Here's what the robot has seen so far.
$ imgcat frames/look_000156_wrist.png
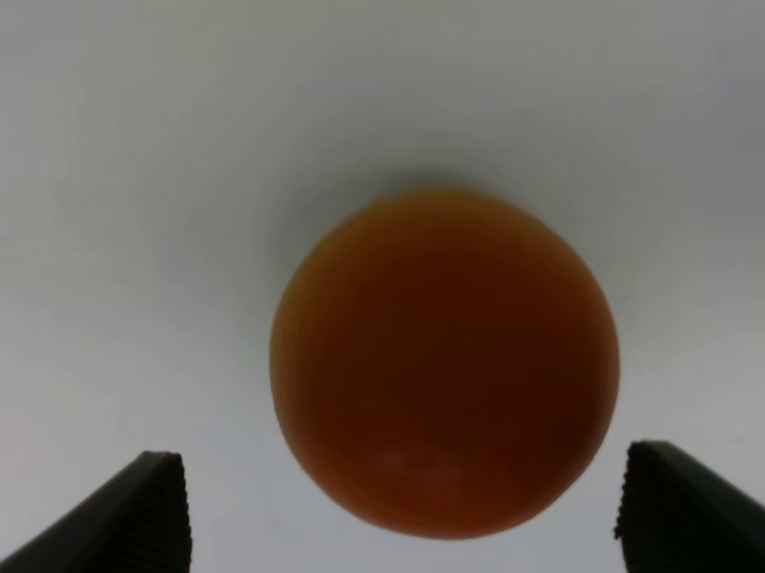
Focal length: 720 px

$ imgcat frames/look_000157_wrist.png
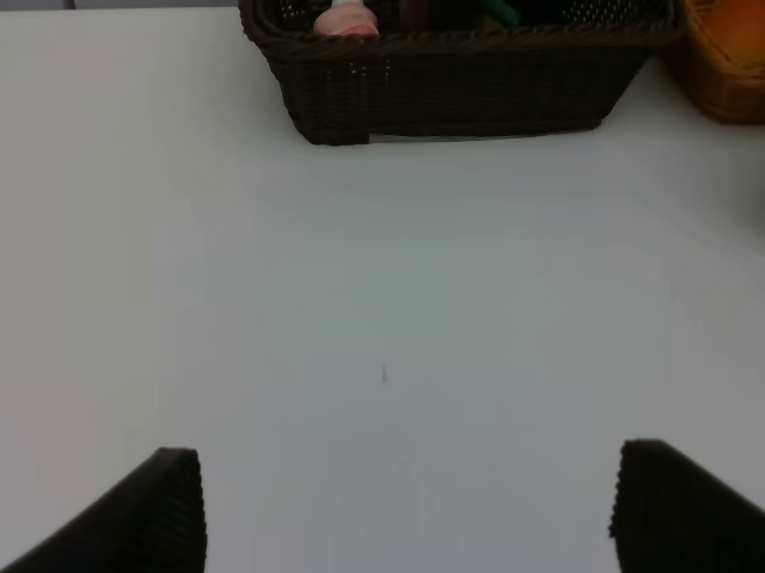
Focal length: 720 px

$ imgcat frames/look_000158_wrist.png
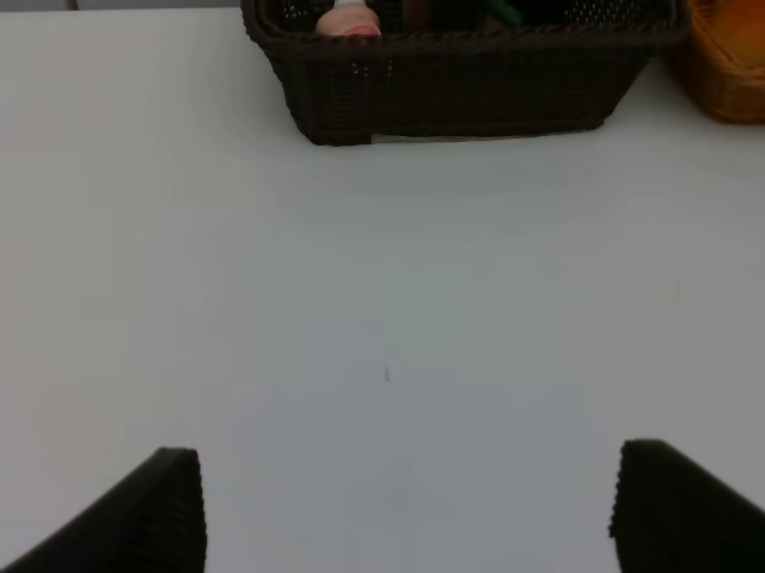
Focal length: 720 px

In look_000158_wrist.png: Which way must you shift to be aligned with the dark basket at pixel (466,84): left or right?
right
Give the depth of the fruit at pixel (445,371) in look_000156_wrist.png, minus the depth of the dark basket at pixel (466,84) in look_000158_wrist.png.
-39.6 cm
